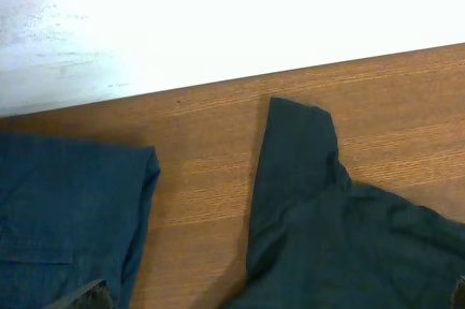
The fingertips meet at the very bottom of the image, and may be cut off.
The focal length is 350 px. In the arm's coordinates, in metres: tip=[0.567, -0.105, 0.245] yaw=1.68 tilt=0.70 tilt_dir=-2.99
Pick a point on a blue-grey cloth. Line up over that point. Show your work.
Blue-grey cloth: at (45, 195)
Going straight down, the gripper lands at: (292, 269)
Error right in the picture: about -0.227 m
Error up in the picture: about 0.064 m
Picture right, in the arm's axes = (cos(yaw), sin(yaw)) = (cos(1.68), sin(1.68)) = (-0.109, 0.994)
Picture up, in the arm's axes = (-sin(yaw), cos(yaw)) = (-0.994, -0.109)
Move = error right * picture right + error up * picture up = -0.227 * (-0.109, 0.994) + 0.064 * (-0.994, -0.109) = (-0.039, -0.233) m
Target = tip + move = (0.567, -0.105) + (-0.039, -0.233) = (0.528, -0.338) m
Length of the move = sqrt((-0.039)^2 + (-0.233)^2) = 0.236 m
Lined up already (within 0.02 m)? 0.236 >= 0.02, so no
